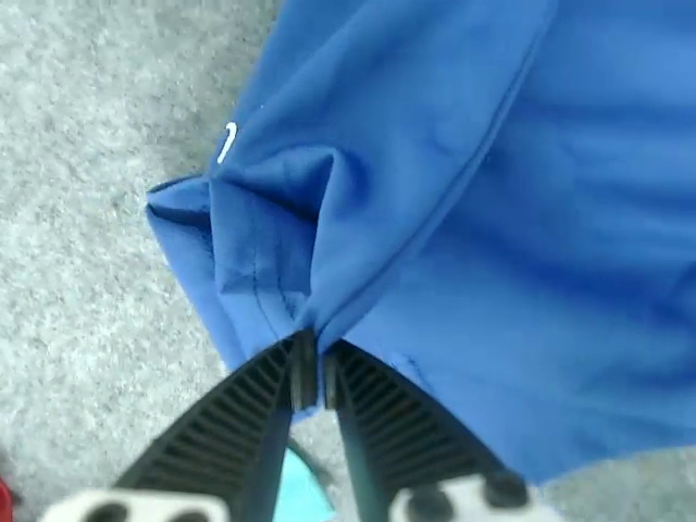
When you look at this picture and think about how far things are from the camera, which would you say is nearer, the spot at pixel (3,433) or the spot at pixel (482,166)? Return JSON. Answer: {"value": "spot at pixel (482,166)"}
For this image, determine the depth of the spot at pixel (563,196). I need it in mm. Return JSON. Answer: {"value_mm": 155}
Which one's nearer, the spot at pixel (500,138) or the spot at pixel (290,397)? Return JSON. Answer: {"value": "spot at pixel (290,397)"}
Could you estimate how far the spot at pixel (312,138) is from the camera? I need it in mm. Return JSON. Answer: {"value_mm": 155}
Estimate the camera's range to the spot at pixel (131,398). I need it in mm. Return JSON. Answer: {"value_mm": 207}
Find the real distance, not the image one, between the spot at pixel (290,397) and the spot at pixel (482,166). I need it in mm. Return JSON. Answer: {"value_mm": 91}
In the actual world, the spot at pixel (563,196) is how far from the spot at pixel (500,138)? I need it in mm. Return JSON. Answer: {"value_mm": 27}
